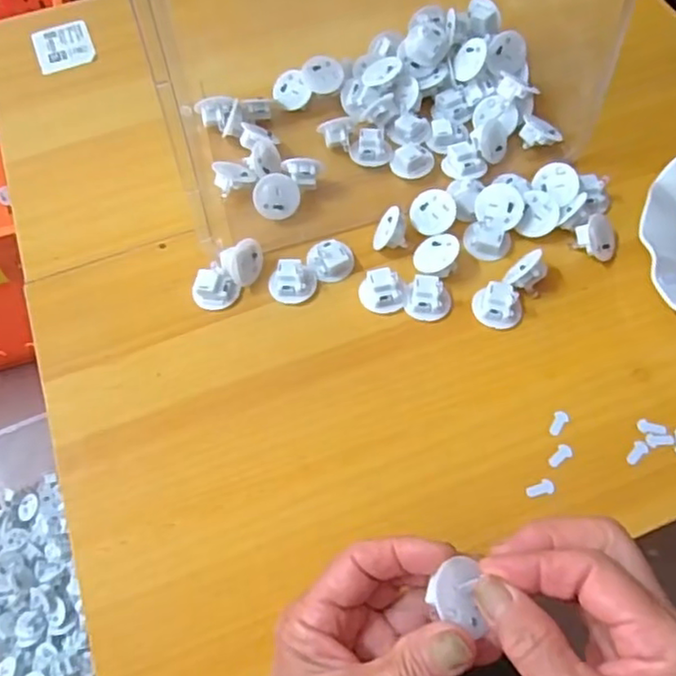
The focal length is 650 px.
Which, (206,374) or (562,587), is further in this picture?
(206,374)

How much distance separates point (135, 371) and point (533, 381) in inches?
10.19

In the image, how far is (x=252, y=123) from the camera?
49.5cm

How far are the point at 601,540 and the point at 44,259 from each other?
385mm

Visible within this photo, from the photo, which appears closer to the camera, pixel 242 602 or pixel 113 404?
pixel 242 602

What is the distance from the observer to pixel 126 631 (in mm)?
358

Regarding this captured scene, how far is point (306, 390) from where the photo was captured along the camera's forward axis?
42.5cm

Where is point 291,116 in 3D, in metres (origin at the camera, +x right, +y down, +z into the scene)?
(-0.038, -0.182, 0.522)

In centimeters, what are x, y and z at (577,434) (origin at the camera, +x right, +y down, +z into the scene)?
(14.7, 5.9, 41.0)

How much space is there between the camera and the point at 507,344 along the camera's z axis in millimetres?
435

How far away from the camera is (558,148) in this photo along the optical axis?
0.495m

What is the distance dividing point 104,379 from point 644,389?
0.346m

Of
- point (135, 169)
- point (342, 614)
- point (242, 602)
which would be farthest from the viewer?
point (135, 169)

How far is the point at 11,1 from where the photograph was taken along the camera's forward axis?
1.060 meters

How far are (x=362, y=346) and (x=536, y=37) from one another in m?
0.291

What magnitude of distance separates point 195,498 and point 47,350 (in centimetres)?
14.2

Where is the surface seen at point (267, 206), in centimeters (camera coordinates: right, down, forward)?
(-5.1, -9.5, 46.1)

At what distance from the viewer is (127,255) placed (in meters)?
0.460

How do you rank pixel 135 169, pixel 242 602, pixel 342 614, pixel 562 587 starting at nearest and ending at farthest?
pixel 562 587 < pixel 342 614 < pixel 242 602 < pixel 135 169

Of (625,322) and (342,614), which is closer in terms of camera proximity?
(342,614)

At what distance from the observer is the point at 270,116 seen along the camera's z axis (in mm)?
509

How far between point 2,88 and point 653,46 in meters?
0.572

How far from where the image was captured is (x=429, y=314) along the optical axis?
440 millimetres
